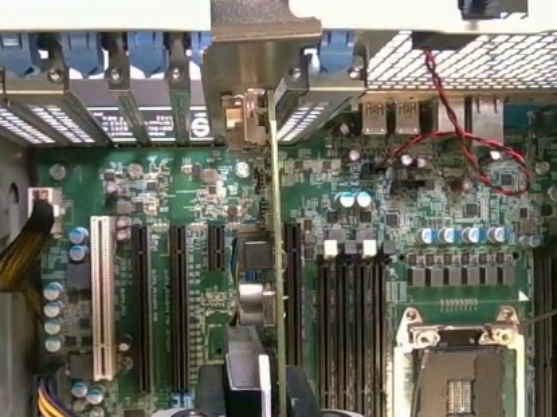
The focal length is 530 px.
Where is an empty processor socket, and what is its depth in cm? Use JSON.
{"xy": [466, 381], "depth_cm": 29.5}
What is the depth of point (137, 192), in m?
0.29
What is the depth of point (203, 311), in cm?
28.9
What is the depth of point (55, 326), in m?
0.28
